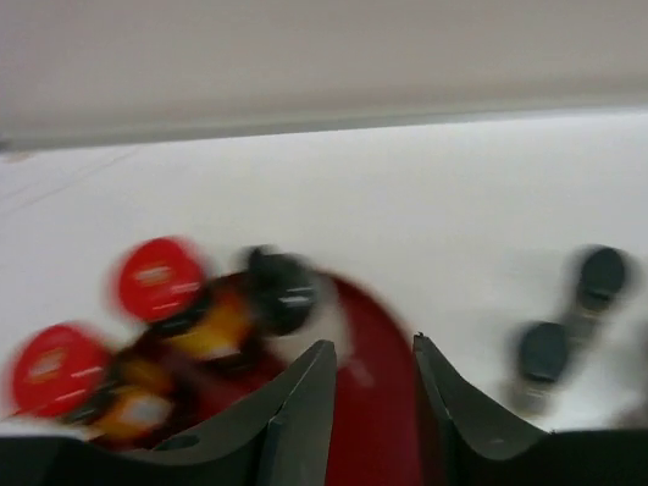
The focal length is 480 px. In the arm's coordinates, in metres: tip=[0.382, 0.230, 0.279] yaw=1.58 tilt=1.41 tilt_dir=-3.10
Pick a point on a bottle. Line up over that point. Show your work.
Bottle: at (542, 344)
Going straight down, the gripper lands at: (440, 481)
Offset right in the image ≈ 0.076 m
Offset up in the image ≈ 0.060 m
Image right, in the arm's axes = (cos(yaw), sin(yaw)) = (cos(1.58), sin(1.58)) = (-0.009, 1.000)
Image up, in the arm's axes = (-sin(yaw), cos(yaw)) = (-1.000, -0.009)
Move = offset right × image right + offset up × image up = 0.076 × (-0.009, 1.000) + 0.060 × (-1.000, -0.009) = (-0.061, 0.075) m
New position = tip + move = (0.382, 0.230) + (-0.061, 0.075) = (0.321, 0.305) m
Distance to move = √((-0.061)² + 0.075²) = 0.097 m
Already lined up (within 0.02 m)? 0.097 ≥ 0.02, so no
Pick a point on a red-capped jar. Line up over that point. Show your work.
Red-capped jar: at (67, 380)
Going straight down, the gripper lands at: (440, 481)
Offset right in the image ≈ -0.218 m
Offset up in the image ≈ 0.043 m
Image right, in the arm's axes = (cos(yaw), sin(yaw)) = (cos(1.58), sin(1.58)) = (-0.009, 1.000)
Image up, in the arm's axes = (-sin(yaw), cos(yaw)) = (-1.000, -0.009)
Move = offset right × image right + offset up × image up = -0.218 × (-0.009, 1.000) + 0.043 × (-1.000, -0.009) = (-0.041, -0.218) m
New position = tip + move = (0.382, 0.230) + (-0.041, -0.218) = (0.341, 0.012) m
Distance to move = √((-0.041)² + (-0.218)²) = 0.222 m
Already lined up (within 0.02 m)? 0.222 ≥ 0.02, so no
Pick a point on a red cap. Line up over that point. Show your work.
Red cap: at (160, 276)
Going straight down, the gripper lands at: (440, 481)
Offset right in the image ≈ -0.171 m
Offset up in the image ≈ 0.114 m
Image right, in the arm's axes = (cos(yaw), sin(yaw)) = (cos(1.58), sin(1.58)) = (-0.009, 1.000)
Image up, in the arm's axes = (-sin(yaw), cos(yaw)) = (-1.000, -0.009)
Move = offset right × image right + offset up × image up = -0.171 × (-0.009, 1.000) + 0.114 × (-1.000, -0.009) = (-0.112, -0.172) m
New position = tip + move = (0.382, 0.230) + (-0.112, -0.172) = (0.270, 0.058) m
Distance to move = √((-0.112)² + (-0.172)²) = 0.205 m
Already lined up (within 0.02 m)? 0.205 ≥ 0.02, so no
